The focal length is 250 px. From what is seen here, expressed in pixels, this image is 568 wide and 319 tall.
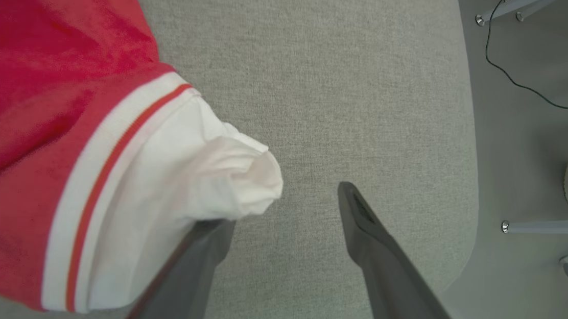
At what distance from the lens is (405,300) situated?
2.38 inches

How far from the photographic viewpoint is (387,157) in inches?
7.22

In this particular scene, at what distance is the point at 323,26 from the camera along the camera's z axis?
6.76 inches

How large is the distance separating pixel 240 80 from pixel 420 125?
5.53 inches

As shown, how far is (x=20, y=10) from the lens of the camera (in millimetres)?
106

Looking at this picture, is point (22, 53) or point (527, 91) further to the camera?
point (527, 91)

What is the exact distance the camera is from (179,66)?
13.7 cm

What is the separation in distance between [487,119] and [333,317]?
0.930 m

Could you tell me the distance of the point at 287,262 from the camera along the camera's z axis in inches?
6.05

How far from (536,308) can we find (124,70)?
125.2 centimetres

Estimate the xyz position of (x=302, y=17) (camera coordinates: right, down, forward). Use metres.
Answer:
(0.012, -0.094, 0.166)

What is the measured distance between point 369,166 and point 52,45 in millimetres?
192

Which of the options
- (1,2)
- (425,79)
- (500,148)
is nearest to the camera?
(1,2)

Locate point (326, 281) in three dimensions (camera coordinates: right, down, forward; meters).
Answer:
(0.027, 0.080, 0.161)

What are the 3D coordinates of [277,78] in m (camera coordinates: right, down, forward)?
(-0.005, -0.050, 0.157)

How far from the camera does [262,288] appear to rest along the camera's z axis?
0.147 m

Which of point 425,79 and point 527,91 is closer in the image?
point 425,79

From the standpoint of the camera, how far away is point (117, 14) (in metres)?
0.121

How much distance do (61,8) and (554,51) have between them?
152.7cm

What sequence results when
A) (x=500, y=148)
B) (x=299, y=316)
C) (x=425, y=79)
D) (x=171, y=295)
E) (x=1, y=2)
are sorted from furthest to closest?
(x=500, y=148)
(x=425, y=79)
(x=299, y=316)
(x=1, y=2)
(x=171, y=295)

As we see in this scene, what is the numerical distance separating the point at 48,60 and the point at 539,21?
1511 millimetres

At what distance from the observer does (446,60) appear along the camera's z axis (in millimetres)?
212
